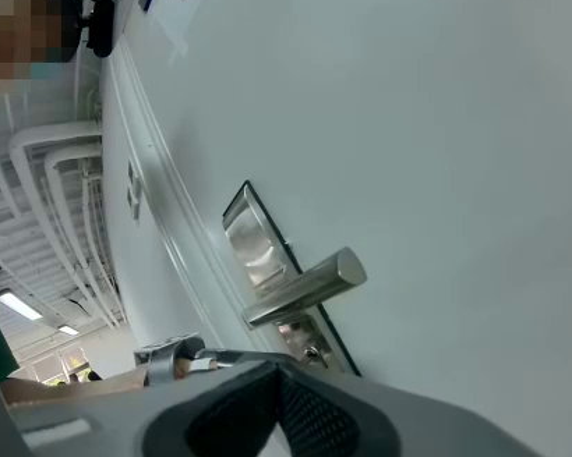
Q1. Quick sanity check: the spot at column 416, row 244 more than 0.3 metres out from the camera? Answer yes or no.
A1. No

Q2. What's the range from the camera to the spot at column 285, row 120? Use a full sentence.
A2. Relative to the camera, the spot at column 285, row 120 sits at a depth of 16.9 centimetres.

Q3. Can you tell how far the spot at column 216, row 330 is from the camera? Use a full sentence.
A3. Measured from the camera, the spot at column 216, row 330 is 30.7 centimetres away.

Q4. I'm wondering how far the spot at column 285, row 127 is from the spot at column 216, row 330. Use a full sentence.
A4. The distance of the spot at column 216, row 330 from the spot at column 285, row 127 is about 30.6 centimetres.

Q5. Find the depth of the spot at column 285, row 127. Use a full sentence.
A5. The range from the camera to the spot at column 285, row 127 is 17.1 centimetres.

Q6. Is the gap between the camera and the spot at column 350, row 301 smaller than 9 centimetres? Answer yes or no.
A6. No

